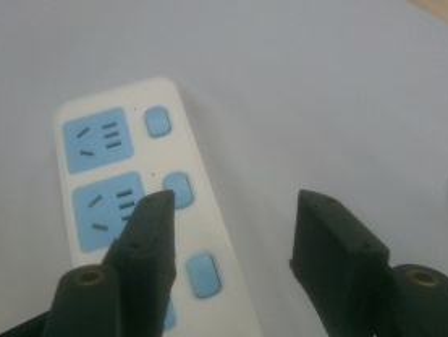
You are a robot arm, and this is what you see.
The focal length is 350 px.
Q1. gripper aperture needed for the blue switch button at x=201, y=271? Use a full sentence.
A1. The width of the blue switch button at x=201, y=271 is 0.4 inches.

Q2. If you measured the blue switch button at x=201, y=271 with a tape, what would you get along its longest side? Use a full sentence.
A2. The estimated length of the blue switch button at x=201, y=271 is 0.7 inches.

Q3. How far is it from the blue switch button at x=201, y=271 over to the power strip at x=125, y=141? Use a full sentence.
A3. distance from the blue switch button at x=201, y=271 to the power strip at x=125, y=141 is roughly 3.1 inches

Q4. what is distance of the power strip to the camera
Use a full sentence.
A4. In this image, the depth of the power strip is roughly 7.1 inches.

